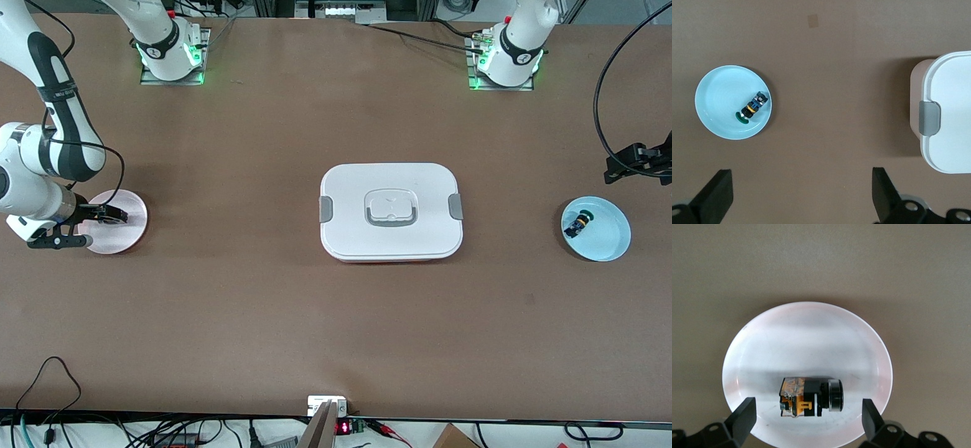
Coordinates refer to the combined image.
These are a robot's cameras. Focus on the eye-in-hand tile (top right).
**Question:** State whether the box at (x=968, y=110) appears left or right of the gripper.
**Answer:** I'd say right.

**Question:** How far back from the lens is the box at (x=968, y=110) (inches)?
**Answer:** Depth: 17.3 inches.

